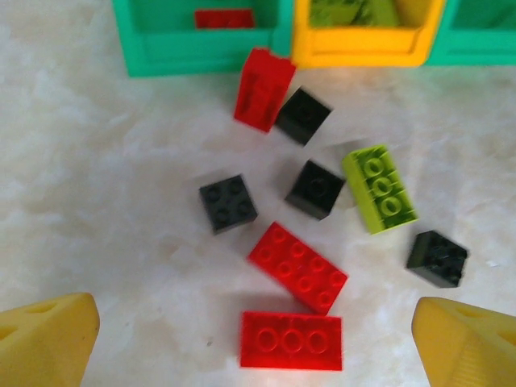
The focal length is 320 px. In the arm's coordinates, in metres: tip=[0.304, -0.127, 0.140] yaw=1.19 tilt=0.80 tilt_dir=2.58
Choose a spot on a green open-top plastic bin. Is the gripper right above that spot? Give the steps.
Green open-top plastic bin: at (164, 43)
Where the gripper would land: (218, 307)
Gap right in the picture ≈ -0.049 m
Gap up in the picture ≈ 0.173 m
Picture right, in the arm's axes = (cos(yaw), sin(yaw)) = (cos(1.19), sin(1.19)) = (0.372, 0.928)
Picture up, in the arm's axes = (-sin(yaw), cos(yaw)) = (-0.928, 0.372)
Move = gap right × picture right + gap up × picture up = -0.049 × (0.372, 0.928) + 0.173 × (-0.928, 0.372) = (-0.179, 0.019) m
New position = tip + move = (0.304, -0.127) + (-0.179, 0.019) = (0.125, -0.108) m
Distance to move = √((-0.179)² + 0.019²) = 0.180 m
Lined up (within 0.02 m)? 0.180 ≥ 0.02, so no
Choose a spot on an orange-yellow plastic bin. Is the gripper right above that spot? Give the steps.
Orange-yellow plastic bin: at (404, 44)
Where the gripper would land: (218, 307)
Gap right in the picture ≈ 0.139 m
Gap up in the picture ≈ 0.203 m
Picture right, in the arm's axes = (cos(yaw), sin(yaw)) = (cos(1.19), sin(1.19)) = (0.372, 0.928)
Picture up, in the arm's axes = (-sin(yaw), cos(yaw)) = (-0.928, 0.372)
Move = gap right × picture right + gap up × picture up = 0.139 × (0.372, 0.928) + 0.203 × (-0.928, 0.372) = (-0.137, 0.205) m
New position = tip + move = (0.304, -0.127) + (-0.137, 0.205) = (0.167, 0.078) m
Distance to move = √((-0.137)² + 0.205²) = 0.247 m
Lined up (within 0.02 m)? 0.247 ≥ 0.02, so no
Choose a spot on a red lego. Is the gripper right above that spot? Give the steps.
Red lego: at (278, 340)
Where the gripper would land: (218, 307)
Gap right in the picture ≈ 0.037 m
Gap up in the picture ≈ -0.019 m
Picture right, in the arm's axes = (cos(yaw), sin(yaw)) = (cos(1.19), sin(1.19)) = (0.372, 0.928)
Picture up, in the arm's axes = (-sin(yaw), cos(yaw)) = (-0.928, 0.372)
Move = gap right × picture right + gap up × picture up = 0.037 × (0.372, 0.928) + (-0.019) × (-0.928, 0.372) = (0.031, 0.027) m
New position = tip + move = (0.304, -0.127) + (0.031, 0.027) = (0.335, -0.100) m
Distance to move = √(0.031² + 0.027²) = 0.041 m
Lined up (within 0.02 m)? 0.041 ≥ 0.02, so no
